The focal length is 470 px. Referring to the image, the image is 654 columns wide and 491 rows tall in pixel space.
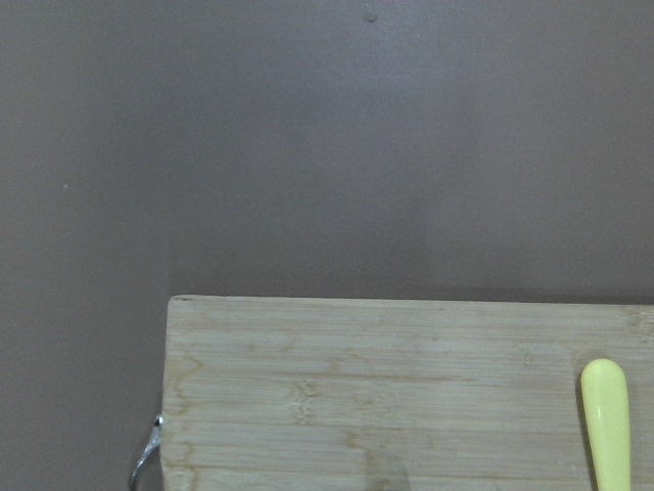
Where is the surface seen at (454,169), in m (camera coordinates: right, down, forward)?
(0.072, -0.043, 0.269)

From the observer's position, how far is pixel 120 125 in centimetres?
27.6

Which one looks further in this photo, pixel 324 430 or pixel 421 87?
pixel 421 87

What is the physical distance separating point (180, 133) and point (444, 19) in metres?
0.168

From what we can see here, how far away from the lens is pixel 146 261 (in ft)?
0.881

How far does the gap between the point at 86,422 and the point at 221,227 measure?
0.131m

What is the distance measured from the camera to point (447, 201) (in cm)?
26.8

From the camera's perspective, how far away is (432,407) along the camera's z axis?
24.1 cm

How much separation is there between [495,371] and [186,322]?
162 mm

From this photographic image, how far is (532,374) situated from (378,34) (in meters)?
0.208

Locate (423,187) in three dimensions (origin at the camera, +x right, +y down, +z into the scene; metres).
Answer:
(0.054, -0.032, 0.269)

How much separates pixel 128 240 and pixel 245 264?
0.069 m

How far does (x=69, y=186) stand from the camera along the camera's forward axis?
27.3cm

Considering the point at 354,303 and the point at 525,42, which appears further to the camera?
the point at 525,42

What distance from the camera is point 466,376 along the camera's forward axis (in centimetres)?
24.3

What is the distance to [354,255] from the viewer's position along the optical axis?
26.6 centimetres

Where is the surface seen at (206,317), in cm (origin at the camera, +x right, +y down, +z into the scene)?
(-6.4, 3.9, 24.9)

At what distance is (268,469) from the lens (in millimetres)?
240

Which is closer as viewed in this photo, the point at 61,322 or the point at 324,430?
the point at 324,430

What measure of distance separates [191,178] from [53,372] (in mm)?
133

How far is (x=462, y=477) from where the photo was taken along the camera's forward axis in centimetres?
23.8
